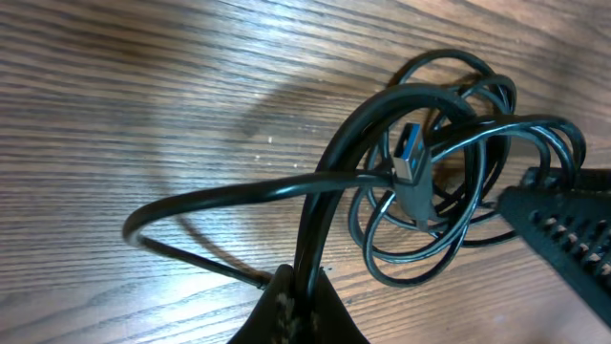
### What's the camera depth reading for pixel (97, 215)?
The depth is 5 in.

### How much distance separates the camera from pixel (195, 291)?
Looks like 7 in.

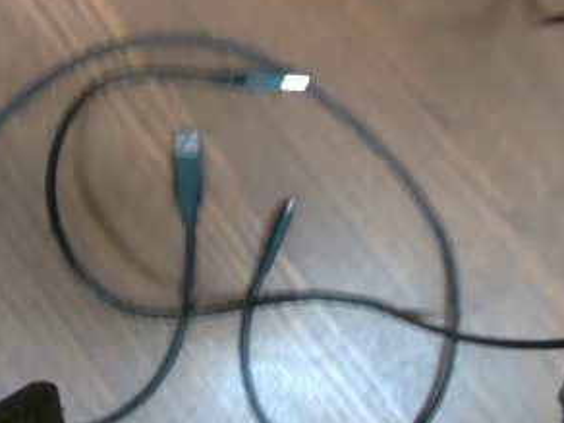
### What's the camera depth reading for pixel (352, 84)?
The depth is 14 in.

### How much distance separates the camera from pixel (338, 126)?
Looks like 14 in.

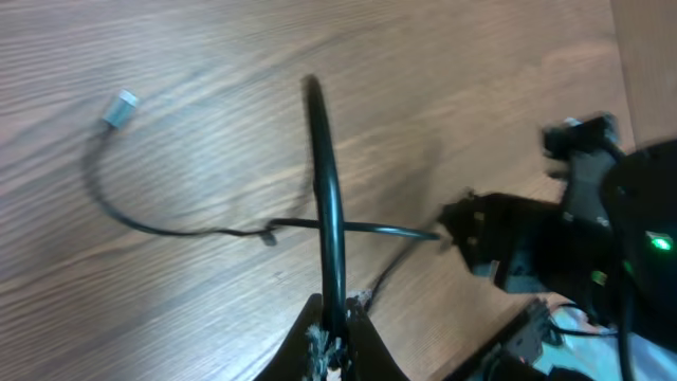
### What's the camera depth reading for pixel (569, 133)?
The depth is 9 in.

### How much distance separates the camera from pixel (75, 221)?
Looks like 11 in.

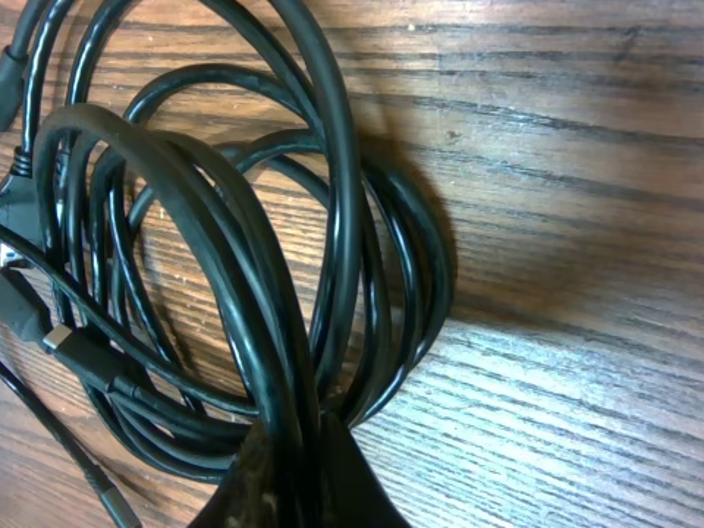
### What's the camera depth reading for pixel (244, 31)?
The depth is 4 in.

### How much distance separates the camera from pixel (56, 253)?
Looks like 6 in.

